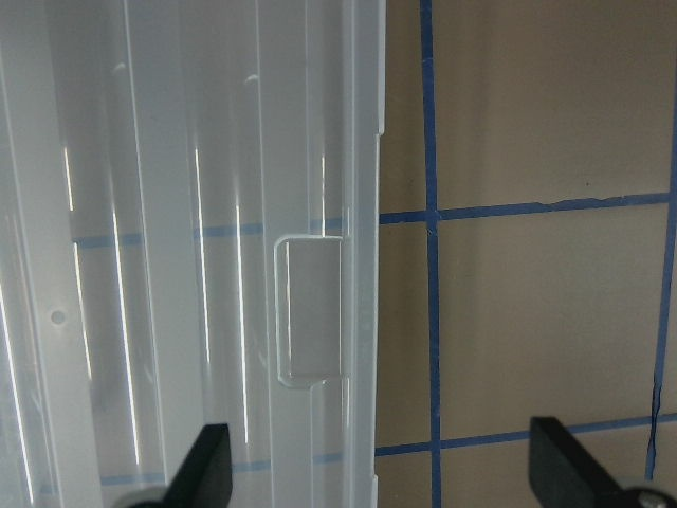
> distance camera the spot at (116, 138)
Maybe 16.3 inches.
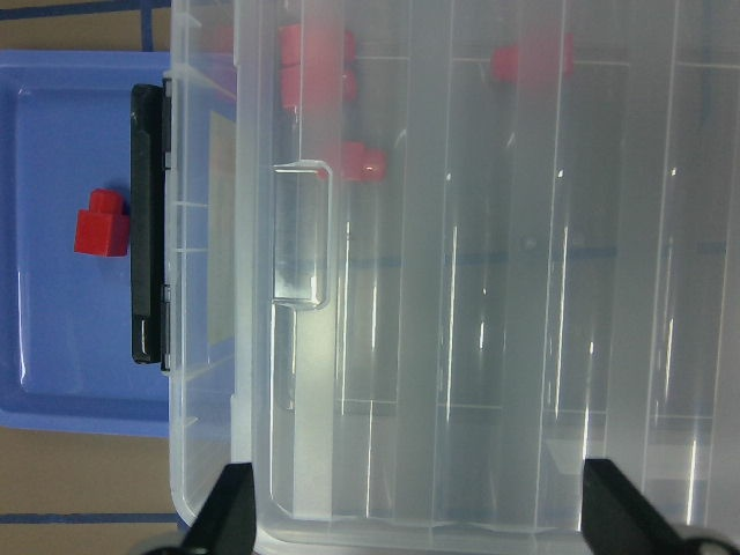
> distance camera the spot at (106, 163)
Maybe 18.7 inches.
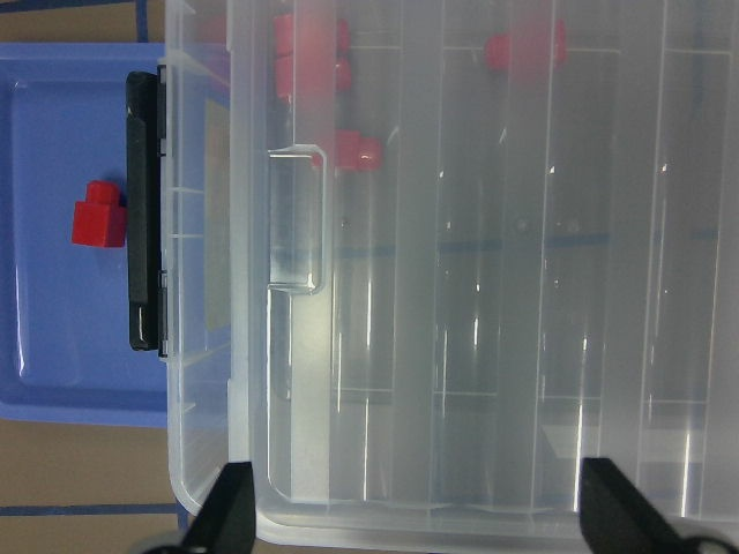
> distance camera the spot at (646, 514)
Maybe 4.5 inches.
